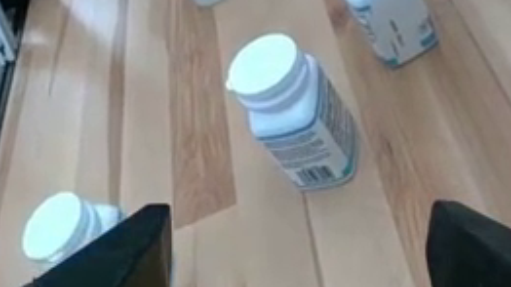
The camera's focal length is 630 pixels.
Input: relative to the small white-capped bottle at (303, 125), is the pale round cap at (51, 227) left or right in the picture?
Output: left
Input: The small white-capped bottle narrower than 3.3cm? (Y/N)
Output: N
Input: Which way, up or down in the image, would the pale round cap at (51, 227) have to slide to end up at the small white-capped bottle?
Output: up
